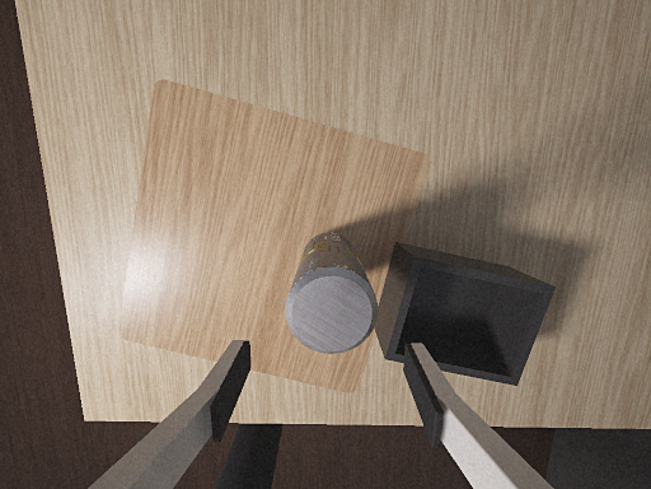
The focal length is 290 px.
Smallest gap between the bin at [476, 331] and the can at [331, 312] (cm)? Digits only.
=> 3.5
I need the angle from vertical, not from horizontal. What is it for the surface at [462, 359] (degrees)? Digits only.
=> 0
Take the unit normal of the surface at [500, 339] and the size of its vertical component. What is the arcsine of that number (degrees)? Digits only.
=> 0
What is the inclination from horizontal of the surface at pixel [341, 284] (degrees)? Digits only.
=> 1
